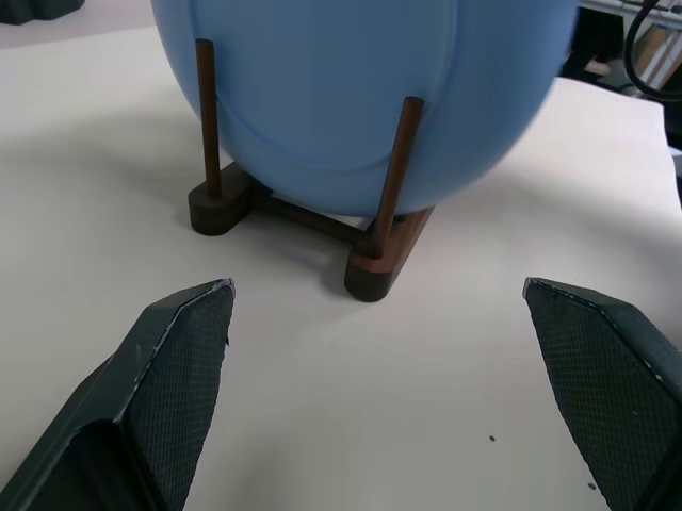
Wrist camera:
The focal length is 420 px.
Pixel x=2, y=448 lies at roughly 12.7 cm from the camera.
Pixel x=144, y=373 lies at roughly 6.1 cm from the camera.
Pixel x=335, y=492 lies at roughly 12.7 cm from the camera.
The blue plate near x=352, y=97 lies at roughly 17.0 cm from the camera.
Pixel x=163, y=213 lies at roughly 23.6 cm from the camera.
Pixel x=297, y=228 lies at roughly 24.5 cm from the camera.
